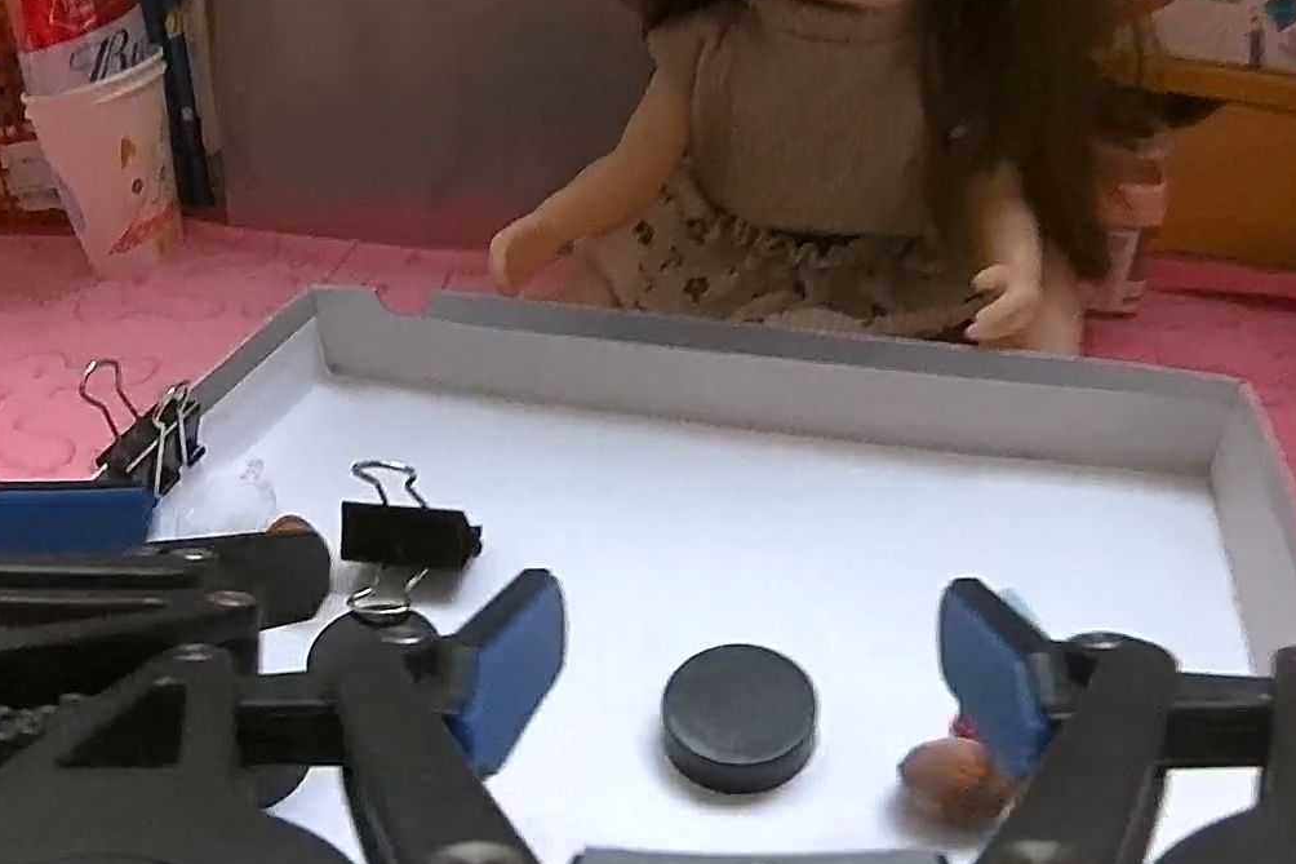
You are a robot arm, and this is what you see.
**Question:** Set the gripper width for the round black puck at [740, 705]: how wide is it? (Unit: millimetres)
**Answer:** 32

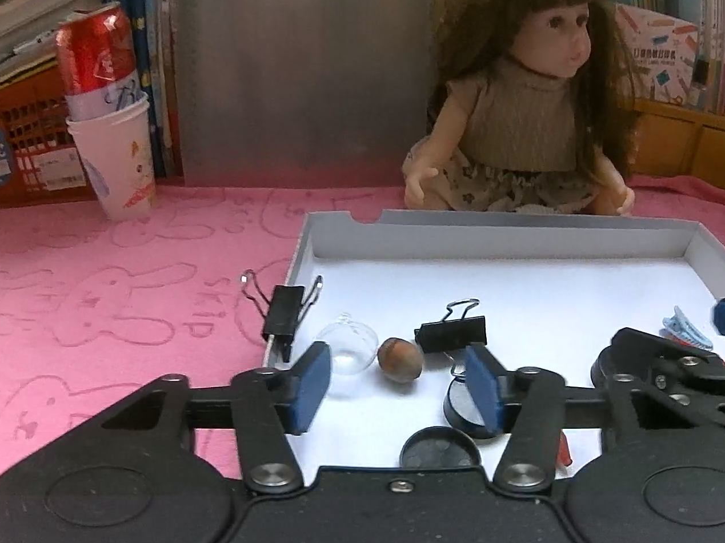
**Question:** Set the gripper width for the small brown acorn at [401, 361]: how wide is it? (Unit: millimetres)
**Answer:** 23

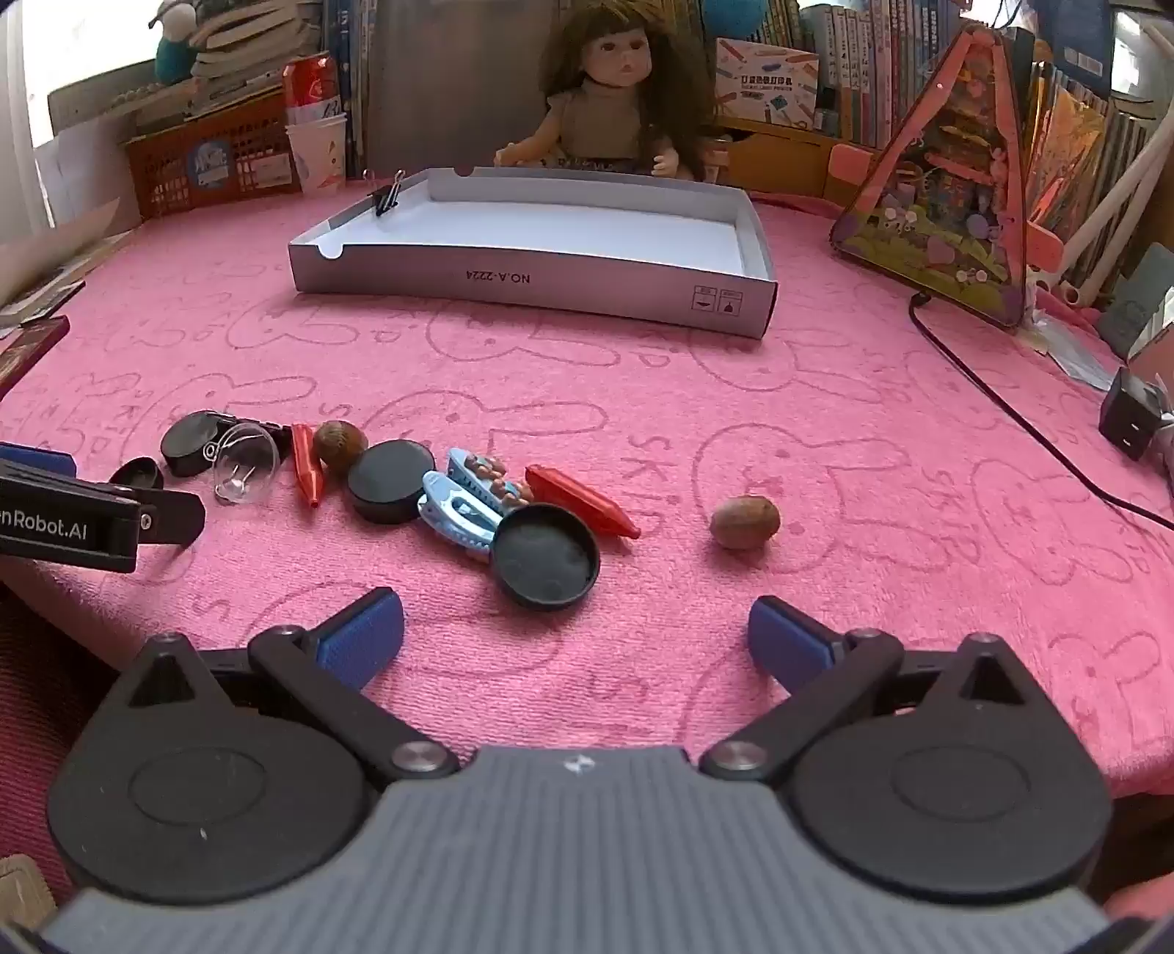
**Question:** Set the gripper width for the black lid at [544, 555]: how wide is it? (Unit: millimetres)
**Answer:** 33

